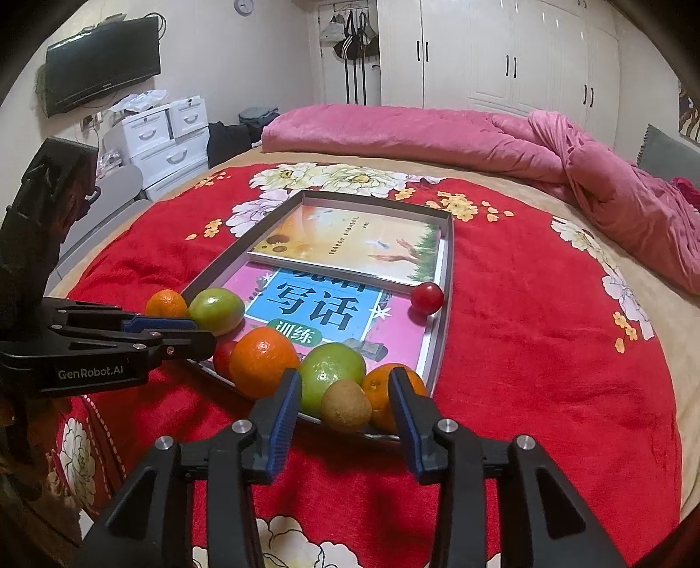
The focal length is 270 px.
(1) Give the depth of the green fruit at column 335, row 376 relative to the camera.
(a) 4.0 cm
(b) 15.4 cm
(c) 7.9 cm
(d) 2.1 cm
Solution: b
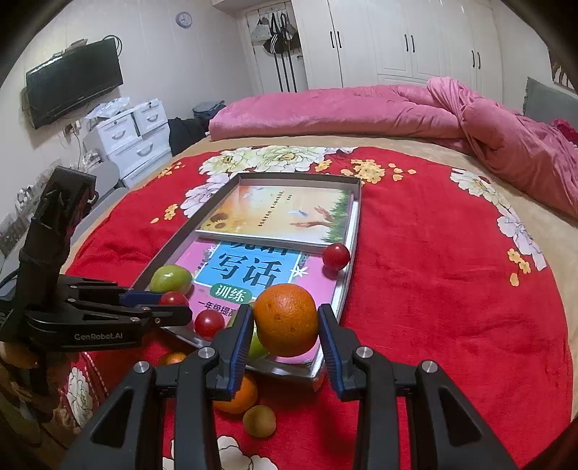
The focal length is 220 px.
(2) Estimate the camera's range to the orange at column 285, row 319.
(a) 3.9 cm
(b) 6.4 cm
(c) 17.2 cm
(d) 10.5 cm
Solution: d
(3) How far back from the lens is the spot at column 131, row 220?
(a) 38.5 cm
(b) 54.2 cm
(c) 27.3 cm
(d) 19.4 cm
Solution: a
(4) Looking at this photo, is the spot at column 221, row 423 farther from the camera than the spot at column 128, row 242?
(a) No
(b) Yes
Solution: a
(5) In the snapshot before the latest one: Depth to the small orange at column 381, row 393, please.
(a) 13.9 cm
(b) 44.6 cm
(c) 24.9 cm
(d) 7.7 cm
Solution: a
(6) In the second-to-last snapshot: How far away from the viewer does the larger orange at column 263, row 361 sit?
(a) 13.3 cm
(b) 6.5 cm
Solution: a
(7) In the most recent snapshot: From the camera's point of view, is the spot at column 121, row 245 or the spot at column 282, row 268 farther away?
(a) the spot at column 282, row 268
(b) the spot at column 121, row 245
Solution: b
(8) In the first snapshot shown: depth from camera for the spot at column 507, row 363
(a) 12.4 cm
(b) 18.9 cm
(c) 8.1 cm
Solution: b
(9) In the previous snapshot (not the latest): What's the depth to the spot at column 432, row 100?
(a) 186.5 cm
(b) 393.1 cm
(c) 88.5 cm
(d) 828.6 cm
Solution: a
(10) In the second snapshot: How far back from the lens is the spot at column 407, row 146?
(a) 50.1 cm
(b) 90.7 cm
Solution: a
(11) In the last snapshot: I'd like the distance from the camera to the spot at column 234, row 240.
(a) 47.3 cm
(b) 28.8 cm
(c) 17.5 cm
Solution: b
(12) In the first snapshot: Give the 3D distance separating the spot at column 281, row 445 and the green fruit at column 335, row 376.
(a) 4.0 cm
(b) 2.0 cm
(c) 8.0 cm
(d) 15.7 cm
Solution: c
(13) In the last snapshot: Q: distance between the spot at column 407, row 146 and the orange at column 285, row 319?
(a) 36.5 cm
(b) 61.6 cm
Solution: b
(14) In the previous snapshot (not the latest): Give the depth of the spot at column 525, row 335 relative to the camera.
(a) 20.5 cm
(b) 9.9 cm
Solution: a
